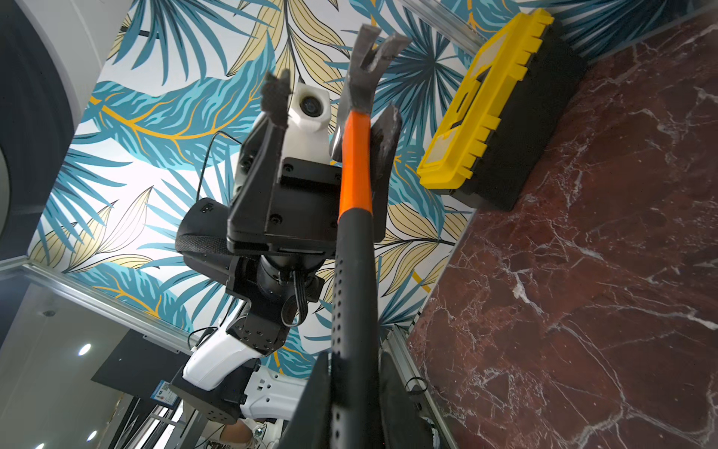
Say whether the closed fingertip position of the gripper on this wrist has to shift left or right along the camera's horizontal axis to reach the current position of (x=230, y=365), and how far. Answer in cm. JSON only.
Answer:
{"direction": "left", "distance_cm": 15.6}

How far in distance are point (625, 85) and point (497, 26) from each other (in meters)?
0.30

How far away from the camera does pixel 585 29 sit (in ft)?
1.64

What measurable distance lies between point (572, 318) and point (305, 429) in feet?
1.37

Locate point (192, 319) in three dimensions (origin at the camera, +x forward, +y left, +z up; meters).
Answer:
(0.684, 0.437, -0.249)

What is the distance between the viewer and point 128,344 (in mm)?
740

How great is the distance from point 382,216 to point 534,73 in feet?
1.74

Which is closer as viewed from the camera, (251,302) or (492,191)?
(251,302)

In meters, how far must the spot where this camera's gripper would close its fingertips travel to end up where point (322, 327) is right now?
0.68

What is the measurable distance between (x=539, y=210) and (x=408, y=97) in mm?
410

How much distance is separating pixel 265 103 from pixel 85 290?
2.774ft

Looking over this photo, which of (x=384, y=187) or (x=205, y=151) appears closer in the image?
(x=384, y=187)

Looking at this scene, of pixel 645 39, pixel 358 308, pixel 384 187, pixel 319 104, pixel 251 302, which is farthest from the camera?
pixel 645 39

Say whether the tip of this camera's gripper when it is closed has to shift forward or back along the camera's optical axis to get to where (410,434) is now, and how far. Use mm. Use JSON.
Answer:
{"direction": "back", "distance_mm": 34}

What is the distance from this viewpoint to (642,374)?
10.12 inches

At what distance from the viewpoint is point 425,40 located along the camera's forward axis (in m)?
0.66

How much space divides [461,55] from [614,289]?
0.61 metres

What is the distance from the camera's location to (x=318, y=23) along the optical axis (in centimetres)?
62.5

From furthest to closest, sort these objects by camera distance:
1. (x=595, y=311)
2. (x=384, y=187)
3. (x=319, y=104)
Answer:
(x=595, y=311) > (x=319, y=104) > (x=384, y=187)

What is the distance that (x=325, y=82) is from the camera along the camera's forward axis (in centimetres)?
64.4

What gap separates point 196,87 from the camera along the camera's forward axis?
608 millimetres

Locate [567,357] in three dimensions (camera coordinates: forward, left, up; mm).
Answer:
(322, -275, -163)

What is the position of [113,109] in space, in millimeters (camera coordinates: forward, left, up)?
(593, 564, 245)

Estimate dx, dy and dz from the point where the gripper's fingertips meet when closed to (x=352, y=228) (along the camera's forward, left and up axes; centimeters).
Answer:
(1.8, 0.1, 4.7)

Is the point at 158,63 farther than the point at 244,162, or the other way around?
the point at 158,63

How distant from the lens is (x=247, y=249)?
0.532ft

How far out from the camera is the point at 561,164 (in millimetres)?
468
